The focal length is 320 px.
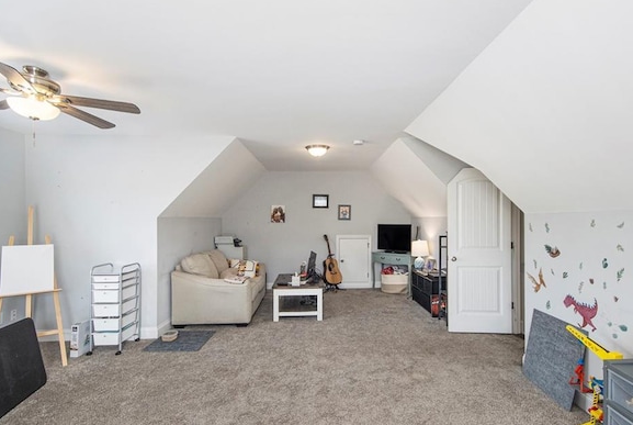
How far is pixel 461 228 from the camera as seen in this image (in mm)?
3870

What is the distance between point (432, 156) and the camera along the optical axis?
396 centimetres

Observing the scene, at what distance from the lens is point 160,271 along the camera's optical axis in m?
3.98

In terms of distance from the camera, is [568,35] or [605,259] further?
[605,259]

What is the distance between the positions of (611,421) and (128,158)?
186 inches

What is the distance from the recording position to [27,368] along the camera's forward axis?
4.82 feet

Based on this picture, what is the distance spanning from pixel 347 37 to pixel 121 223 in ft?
11.3

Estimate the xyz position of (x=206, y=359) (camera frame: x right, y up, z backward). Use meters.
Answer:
(-1.10, -1.48, -3.21)

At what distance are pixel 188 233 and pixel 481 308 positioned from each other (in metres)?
4.09

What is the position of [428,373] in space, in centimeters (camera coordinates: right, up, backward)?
(101, -145, -282)

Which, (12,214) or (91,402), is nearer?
(91,402)

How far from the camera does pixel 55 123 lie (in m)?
3.39

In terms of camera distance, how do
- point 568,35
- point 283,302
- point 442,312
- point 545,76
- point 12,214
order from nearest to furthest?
point 568,35 < point 545,76 < point 12,214 < point 442,312 < point 283,302

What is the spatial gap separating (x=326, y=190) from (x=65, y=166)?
413 cm

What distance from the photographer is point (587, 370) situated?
2.24m

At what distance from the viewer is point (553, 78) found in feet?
5.30

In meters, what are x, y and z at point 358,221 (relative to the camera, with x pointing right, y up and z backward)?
(0.86, -0.19, -6.57)

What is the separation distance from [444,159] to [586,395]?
267cm

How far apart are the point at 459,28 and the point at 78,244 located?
4378mm

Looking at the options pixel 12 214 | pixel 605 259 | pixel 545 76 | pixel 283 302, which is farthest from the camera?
pixel 283 302

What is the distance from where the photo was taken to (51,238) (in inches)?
152

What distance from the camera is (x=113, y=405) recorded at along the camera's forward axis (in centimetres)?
243

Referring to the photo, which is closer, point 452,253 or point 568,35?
point 568,35
